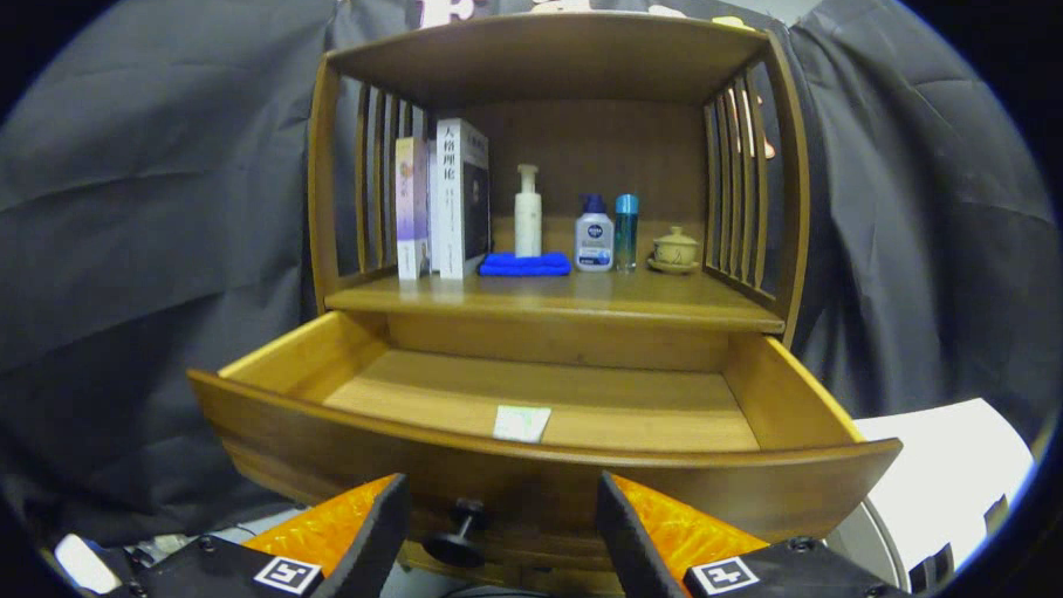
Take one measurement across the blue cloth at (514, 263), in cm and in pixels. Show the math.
Actual span ≈ 13.3 cm
Opposite edges: (480, 263), (569, 263)
Span in the image = 569 - 480 = 89 px
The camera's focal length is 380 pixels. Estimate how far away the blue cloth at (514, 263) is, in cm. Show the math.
Distance from the camera = focal length * actual span / span in the image = 380 * 13.3 / 89 = 56.8 cm
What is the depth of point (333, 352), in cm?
43.4
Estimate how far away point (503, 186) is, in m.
0.678
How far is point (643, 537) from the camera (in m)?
0.092
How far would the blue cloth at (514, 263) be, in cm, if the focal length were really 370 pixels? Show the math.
Distance from the camera = focal length * actual span / span in the image = 370 * 13.3 / 89 = 55.3 cm
